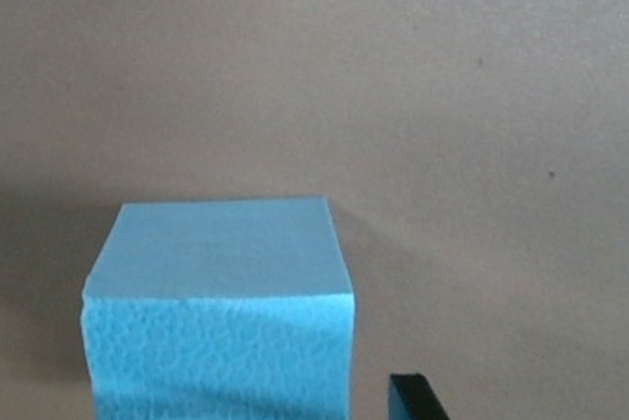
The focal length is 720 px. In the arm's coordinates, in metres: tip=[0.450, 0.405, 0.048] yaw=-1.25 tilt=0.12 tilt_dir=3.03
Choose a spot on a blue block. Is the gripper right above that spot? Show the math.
Blue block: pixel (215, 300)
Spot straight below the gripper: (179, 393)
Error right in the picture ≈ 0.010 m
Error up in the picture ≈ 0.033 m
Picture right, in the arm's axes = (cos(yaw), sin(yaw)) = (cos(-1.25), sin(-1.25)) = (0.315, -0.949)
Picture up, in the arm's axes = (-sin(yaw), cos(yaw)) = (0.949, 0.315)
Move = error right × picture right + error up × picture up = 0.010 × (0.315, -0.949) + 0.033 × (0.949, 0.315) = (0.034, 0.001) m
New position = tip + move = (0.450, 0.405) + (0.034, 0.001) = (0.484, 0.406) m
Distance to move = √(0.034² + 0.001²) = 0.034 m
Lined up (within 0.02 m)? 0.034 ≥ 0.02, so no
